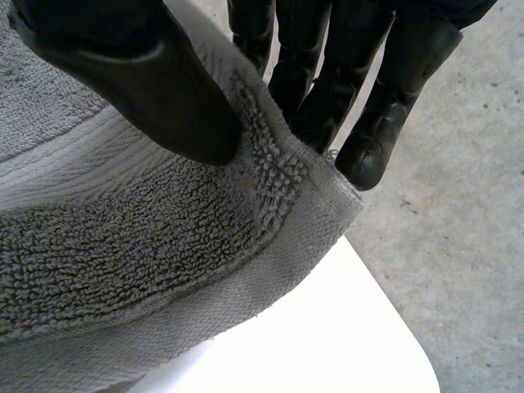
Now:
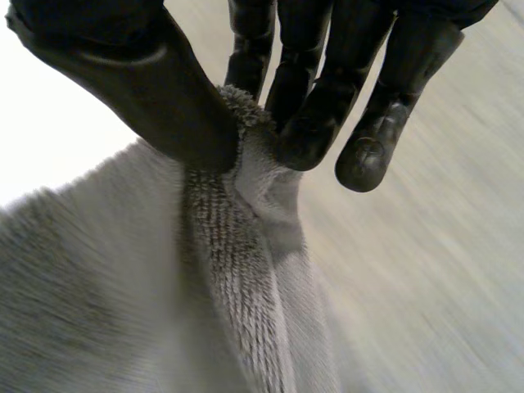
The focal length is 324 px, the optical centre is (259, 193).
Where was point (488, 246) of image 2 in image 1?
out of view
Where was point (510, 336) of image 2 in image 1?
out of view
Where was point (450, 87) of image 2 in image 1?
out of view
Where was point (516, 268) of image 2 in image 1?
out of view
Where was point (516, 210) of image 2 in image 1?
out of view
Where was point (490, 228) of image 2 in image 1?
out of view
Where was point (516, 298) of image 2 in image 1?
out of view
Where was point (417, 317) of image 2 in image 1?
out of view
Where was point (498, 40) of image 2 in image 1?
out of view
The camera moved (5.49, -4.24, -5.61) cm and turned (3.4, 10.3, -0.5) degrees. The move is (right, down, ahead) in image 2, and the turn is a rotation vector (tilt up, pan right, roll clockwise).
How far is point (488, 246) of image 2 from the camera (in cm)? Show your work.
In image 1: out of view, so can't triangulate
Depth by eye ≈ 48.6 cm
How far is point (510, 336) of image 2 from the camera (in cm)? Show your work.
In image 1: out of view, so can't triangulate
Depth by eye ≈ 48.7 cm
